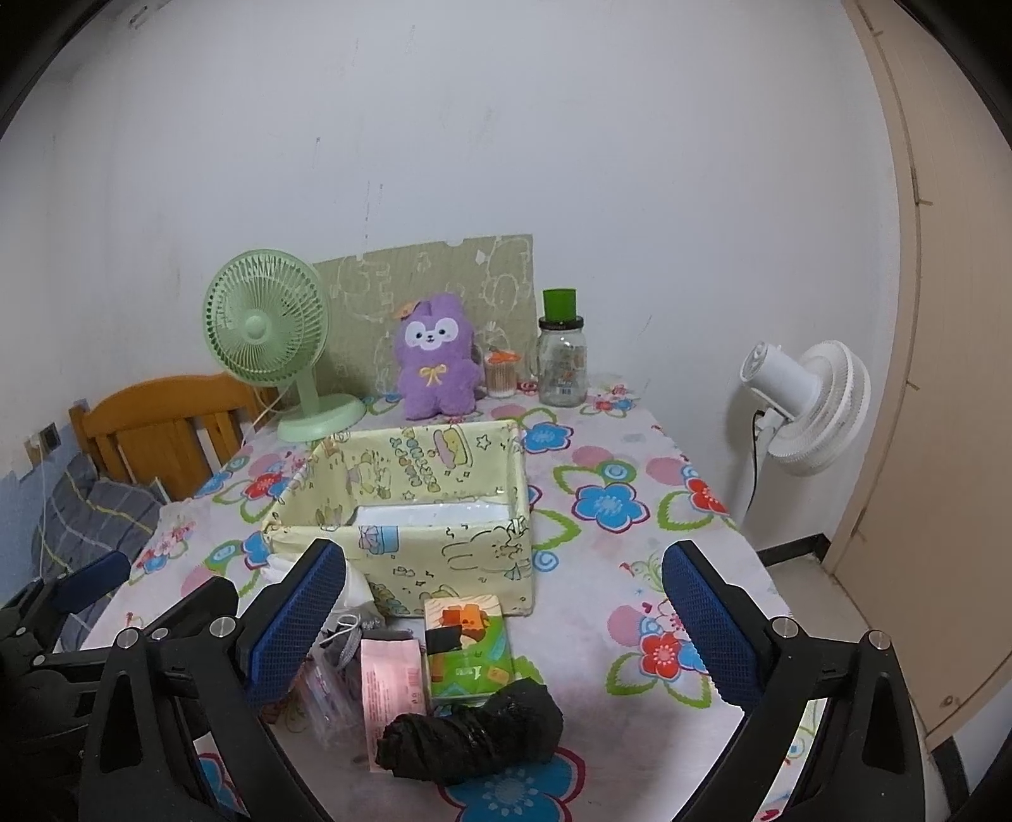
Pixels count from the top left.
In pixel coordinates, is x of the purple plush toy minus x of the green desk fan negative or positive?
Answer:
Positive.
Counting the green desk fan and the purple plush toy, how many lie further left in the image than the purple plush toy: none or one?
Answer:
One.
If a depth cutoff kept only the closer of the pink packet at 391,666 and the purple plush toy, would the pink packet at 391,666 be cut out?
Answer:
No.
Which edge should a side-to-side scan start from, right or left, if the pink packet at 391,666 is meant to come after the green lid?
Answer:
Right.
Suppose the gripper picks items starting from the bottom of the frame and working up. Which of the pink packet at 391,666 or the green lid does it pick first?
Answer:
The pink packet.
Trimming the image from the top edge downward, which of the purple plush toy or the pink packet at 391,666 stays visible longer?
Answer:
The pink packet.
